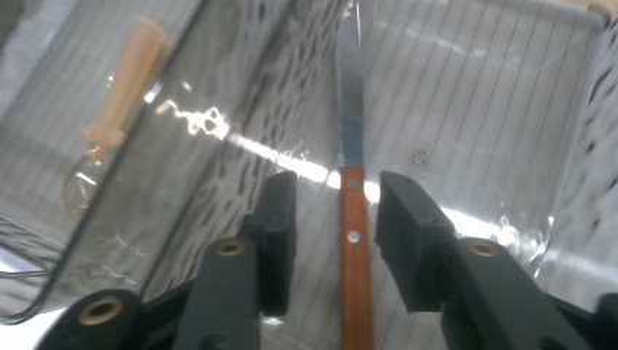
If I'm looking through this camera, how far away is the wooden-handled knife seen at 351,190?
17.0 cm
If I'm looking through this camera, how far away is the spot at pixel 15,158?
19.9 cm
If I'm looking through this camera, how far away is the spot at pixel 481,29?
19.4 cm
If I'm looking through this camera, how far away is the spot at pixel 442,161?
17.8 cm
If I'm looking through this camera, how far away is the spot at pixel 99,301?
5.9 cm
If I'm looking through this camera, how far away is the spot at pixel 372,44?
19.8 cm
